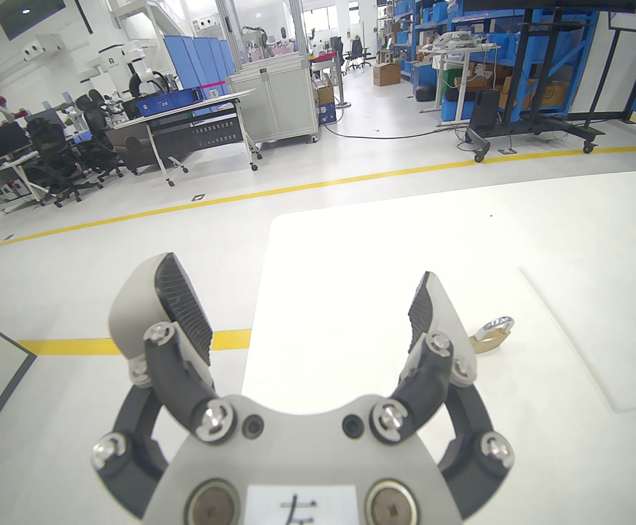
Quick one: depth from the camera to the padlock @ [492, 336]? Approximately 24.4 centimeters.
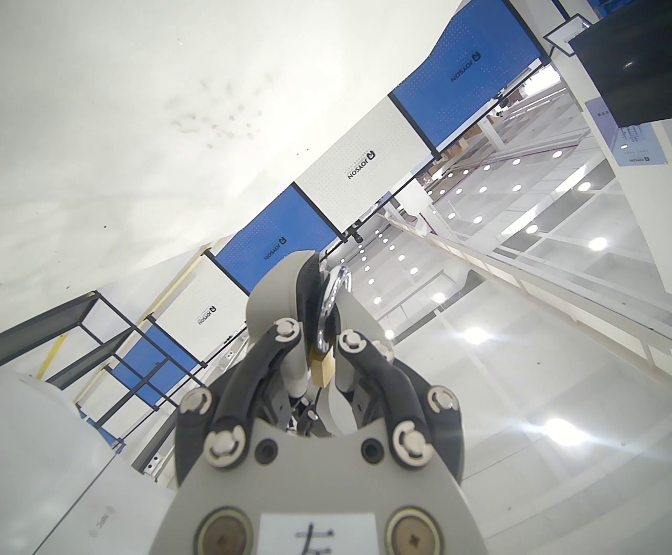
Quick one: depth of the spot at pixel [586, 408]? Approximately 530.3 centimeters.
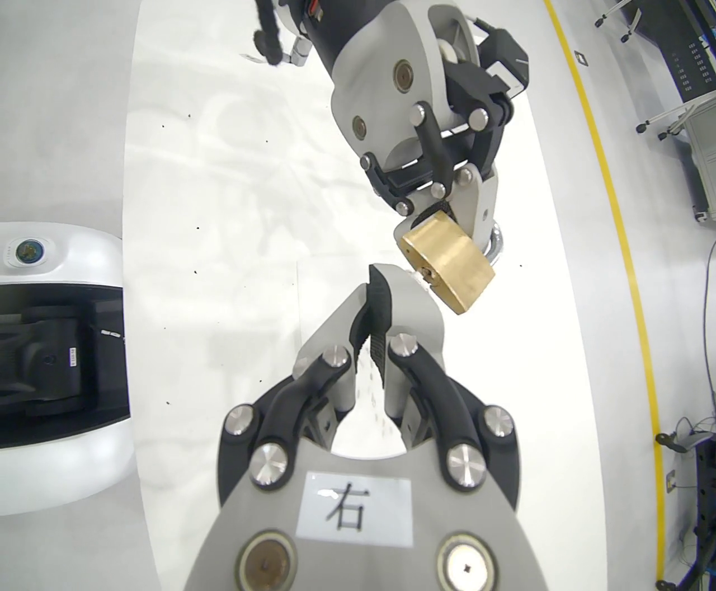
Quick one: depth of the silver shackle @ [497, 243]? Approximately 15.0 centimeters.
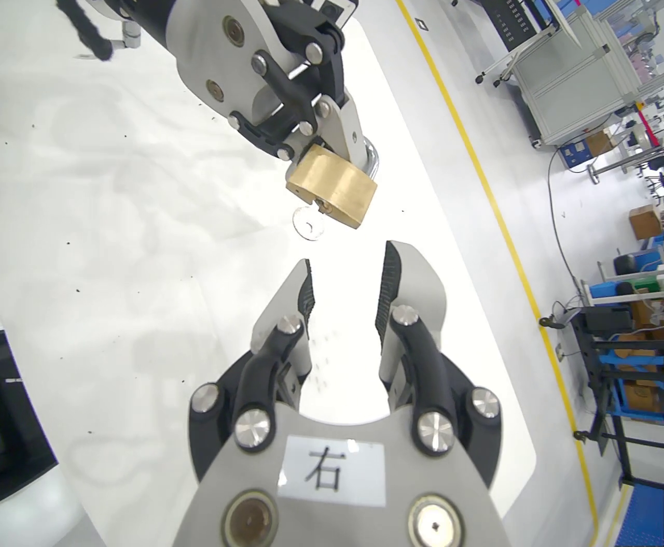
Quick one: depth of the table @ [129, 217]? Approximately 25.4 centimeters.
